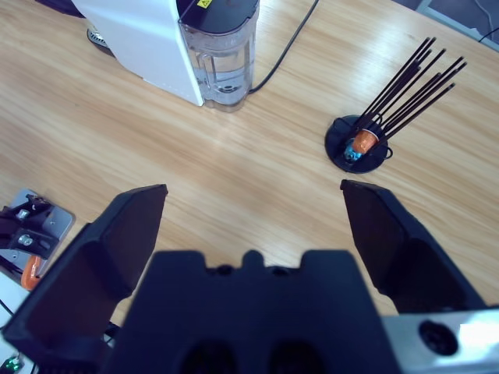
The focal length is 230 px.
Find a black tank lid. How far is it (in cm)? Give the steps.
Pixel: (210, 15)
Endpoints: (180, 17), (250, 17)
Span in the image = 250 - 180 = 70 px
Physical span ~ 8.1 cm
Distance from the camera = focal length * physical span / span in the image = 230 * 8.1 / 70 = 26.6 cm
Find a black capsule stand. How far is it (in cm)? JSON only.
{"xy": [335, 142], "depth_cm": 41.4}
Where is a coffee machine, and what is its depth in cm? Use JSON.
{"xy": [189, 47], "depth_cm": 29.4}
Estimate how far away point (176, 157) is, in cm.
40.7
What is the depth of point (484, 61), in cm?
46.5
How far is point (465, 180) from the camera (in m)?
0.41
